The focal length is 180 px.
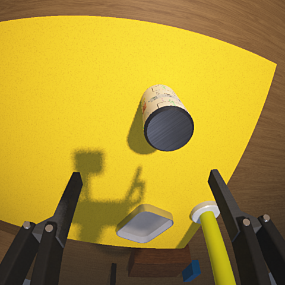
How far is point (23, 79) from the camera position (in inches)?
11.63

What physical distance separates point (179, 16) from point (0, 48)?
2.583ft

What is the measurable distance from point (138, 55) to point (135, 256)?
180.5 cm

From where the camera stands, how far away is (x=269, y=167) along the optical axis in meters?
1.254

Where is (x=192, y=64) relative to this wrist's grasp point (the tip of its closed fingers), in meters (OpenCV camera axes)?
(0.086, -0.165, 0.167)

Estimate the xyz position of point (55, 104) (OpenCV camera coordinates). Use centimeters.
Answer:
(-17.1, -7.5, 32.8)

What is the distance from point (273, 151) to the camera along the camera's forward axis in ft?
3.853

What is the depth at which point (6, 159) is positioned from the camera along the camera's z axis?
0.393 meters

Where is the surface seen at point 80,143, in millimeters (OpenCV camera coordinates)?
(-132, 2, 375)

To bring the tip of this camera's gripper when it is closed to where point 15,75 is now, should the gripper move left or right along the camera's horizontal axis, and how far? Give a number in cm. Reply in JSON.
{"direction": "left", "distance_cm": 25.5}

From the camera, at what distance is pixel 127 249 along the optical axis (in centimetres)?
180.6

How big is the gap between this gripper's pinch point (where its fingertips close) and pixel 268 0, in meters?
1.203

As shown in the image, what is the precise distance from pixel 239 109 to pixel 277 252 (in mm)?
333

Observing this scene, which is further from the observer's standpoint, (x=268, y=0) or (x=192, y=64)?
(x=268, y=0)

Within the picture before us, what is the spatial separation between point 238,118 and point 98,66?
0.977ft

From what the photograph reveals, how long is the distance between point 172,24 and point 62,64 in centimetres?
69.9

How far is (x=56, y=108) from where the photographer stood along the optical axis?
1.090 feet

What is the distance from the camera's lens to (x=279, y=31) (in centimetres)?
73.5

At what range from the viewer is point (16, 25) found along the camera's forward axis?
0.238m

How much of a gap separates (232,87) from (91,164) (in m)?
0.342

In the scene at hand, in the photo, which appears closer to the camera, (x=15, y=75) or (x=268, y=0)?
(x=15, y=75)

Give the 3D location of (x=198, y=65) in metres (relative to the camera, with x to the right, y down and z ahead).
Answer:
(0.101, -0.138, 0.300)

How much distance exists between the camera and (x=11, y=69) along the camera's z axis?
0.282 meters
